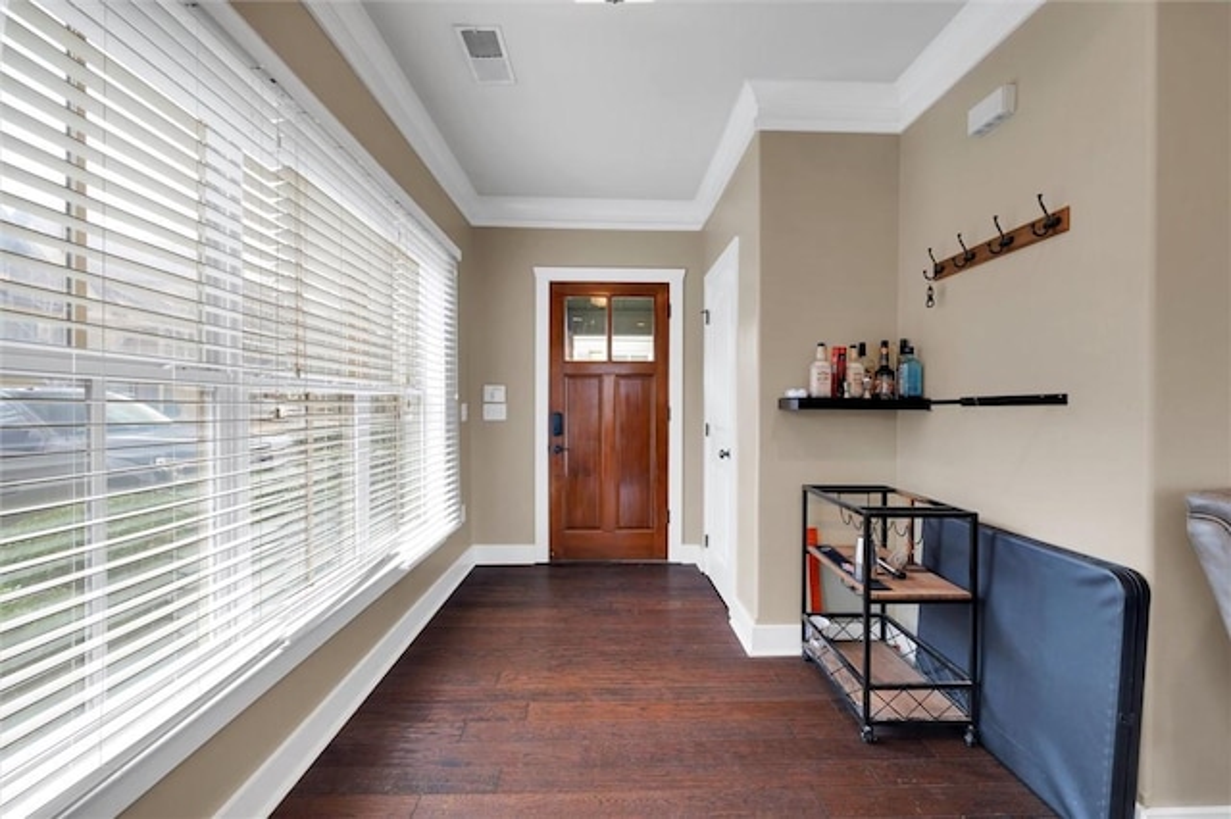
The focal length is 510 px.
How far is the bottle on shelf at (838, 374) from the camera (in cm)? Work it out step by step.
Edges: (839, 345), (837, 397)
True size: about 23.8 cm
Apparent size = sqrt((839 - 837)^2 + (397 - 345)^2) = 52 px
Distance = focal length * true size / apparent size = 510 * 23.8 / 52 = 233.4 cm
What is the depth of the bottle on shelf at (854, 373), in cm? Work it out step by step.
Edges: (856, 343), (856, 397)
True size: about 24.6 cm
Apparent size = 397 - 343 = 54 px
Distance = focal length * true size / apparent size = 510 * 24.6 / 54 = 232.3 cm
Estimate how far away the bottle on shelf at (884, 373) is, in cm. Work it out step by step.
Edges: (883, 340), (883, 398)
True size: about 26.8 cm
Apparent size = 398 - 340 = 58 px
Distance = focal length * true size / apparent size = 510 * 26.8 / 58 = 235.7 cm
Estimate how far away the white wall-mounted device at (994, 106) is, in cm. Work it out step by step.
Edges: (966, 127), (1016, 92)
True size: about 21.8 cm
Apparent size = sqrt((1016 - 966)^2 + (127 - 92)^2) = 61 px
Distance = focal length * true size / apparent size = 510 * 21.8 / 61 = 182.3 cm
